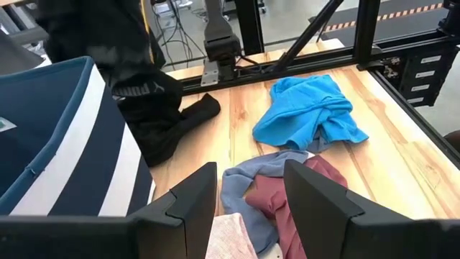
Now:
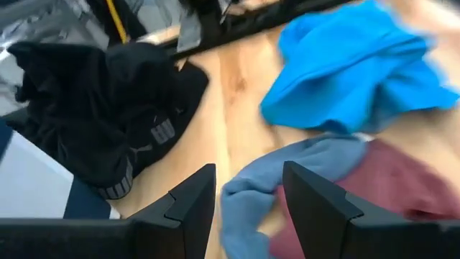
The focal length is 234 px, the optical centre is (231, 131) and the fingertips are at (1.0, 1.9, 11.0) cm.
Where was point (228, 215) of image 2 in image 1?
[225, 185]
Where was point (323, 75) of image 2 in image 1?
[291, 115]
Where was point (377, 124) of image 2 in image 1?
[318, 148]
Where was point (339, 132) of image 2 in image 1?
[296, 149]
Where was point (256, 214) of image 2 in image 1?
[242, 186]
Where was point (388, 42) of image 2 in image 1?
[328, 101]
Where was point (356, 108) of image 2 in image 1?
[306, 136]
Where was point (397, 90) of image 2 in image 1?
[329, 129]
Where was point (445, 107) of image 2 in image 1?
[354, 141]
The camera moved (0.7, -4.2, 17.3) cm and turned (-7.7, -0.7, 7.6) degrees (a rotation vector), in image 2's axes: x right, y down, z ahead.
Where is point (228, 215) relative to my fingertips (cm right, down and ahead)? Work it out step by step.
In image 1: (225, 185)
Lens distortion: small
With the camera's turn undone = (225, 185) rotated by (7.7, 0.7, -7.6) degrees = (233, 153)
Parallax in y = 153 − 215 = -62 px
Pixels from centre = 153 − 131 = 22 px
Depth = (focal length × move down − pixels from centre × move ahead) ÷ parallax = (234 × (-4.2) − 22 × 17.3) ÷ (-62) = (-982.8 − 380.6) ÷ (-62) = -1363.4 ÷ (-62) = 22.0 cm
Right of the camera = (x − centre x) × depth ÷ focal length = (228 − 231) × 22.0 ÷ 234 = -0.3 cm
Down from the camera = (y − centre y) × depth ÷ focal length = (215 − 131) × 22.0 ÷ 234 = 7.9 cm
Offset = (right, down, depth) − fingertips = (-0.3, 7.9, 22.0) − (1.0, 1.9, 11.0) = (-1.3, 6.0, 11.0) cm
Between the fingers? no
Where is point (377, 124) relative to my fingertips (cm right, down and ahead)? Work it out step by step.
In image 1: (318, 148)
Lens distortion: small
With the camera's turn undone = (318, 148) rotated by (7.7, 0.7, -7.6) degrees = (321, 105)
Parallax in x = 321 − 377 = -56 px
Pixels from centre = 321 − 231 = 90 px
Depth = (focal length × move right − pixels from centre × move ahead) ÷ parallax = (234 × 0.7 − 90 × 17.3) ÷ (-56) = (163.8 − 1557) ÷ (-56) = -1393.2 ÷ (-56) = 24.9 cm
Right of the camera ≈ 15.7 cm
Down from the camera ≈ -0.8 cm
Offset = (right, down, depth) − fingertips = (15.7, -0.8, 24.9) − (1.0, 1.9, 11.0) = (14.7, -2.7, 13.9) cm
Between the fingers? no
